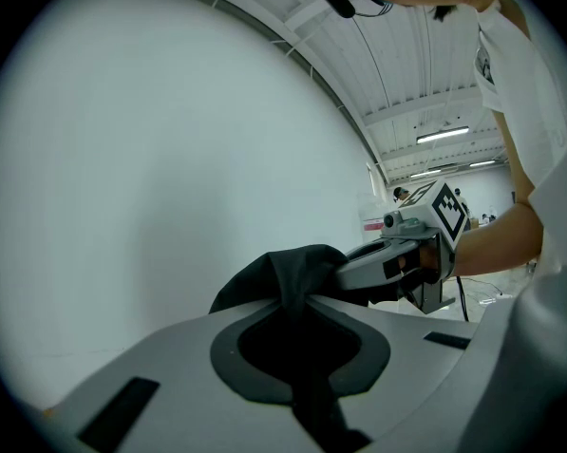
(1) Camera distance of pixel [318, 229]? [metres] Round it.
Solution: Around 0.70 m.
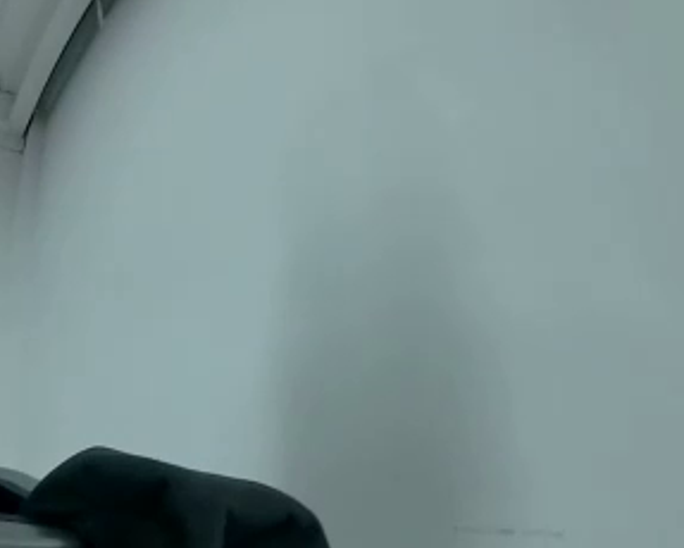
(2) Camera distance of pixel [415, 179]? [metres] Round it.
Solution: Around 0.41 m.
